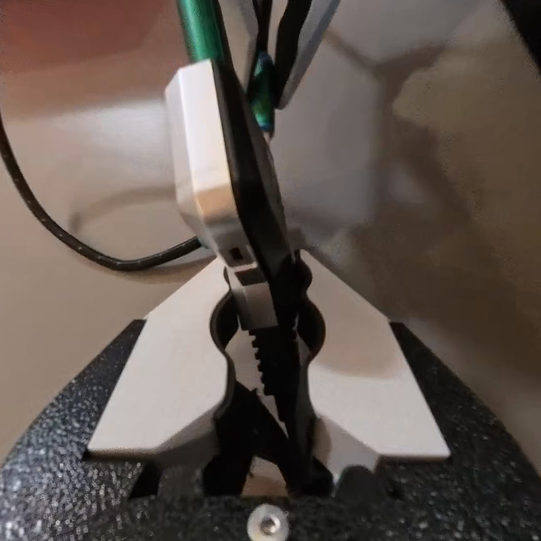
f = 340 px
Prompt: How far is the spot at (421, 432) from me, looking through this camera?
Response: Around 6.6 centimetres

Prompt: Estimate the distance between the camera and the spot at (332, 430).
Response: Around 6.6 centimetres

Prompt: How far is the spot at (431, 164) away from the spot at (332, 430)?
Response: Around 14.7 centimetres

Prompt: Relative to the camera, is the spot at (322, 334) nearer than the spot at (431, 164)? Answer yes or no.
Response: Yes

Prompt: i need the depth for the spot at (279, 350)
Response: Around 10.1 centimetres

